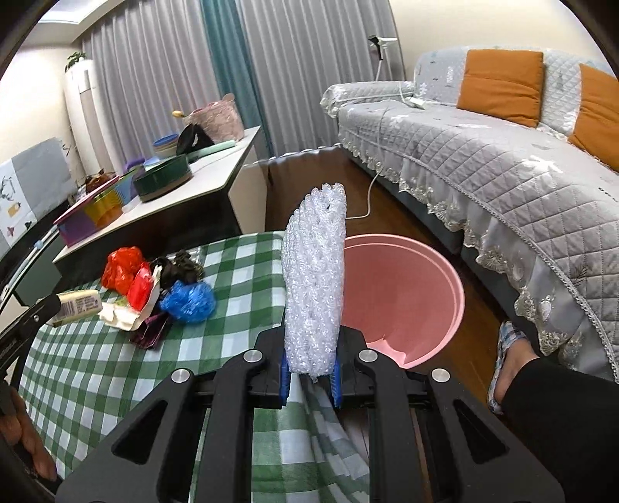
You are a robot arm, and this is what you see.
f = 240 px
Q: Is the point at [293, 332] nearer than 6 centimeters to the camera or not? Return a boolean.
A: False
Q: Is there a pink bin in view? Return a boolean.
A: True
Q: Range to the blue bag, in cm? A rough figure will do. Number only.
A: 26
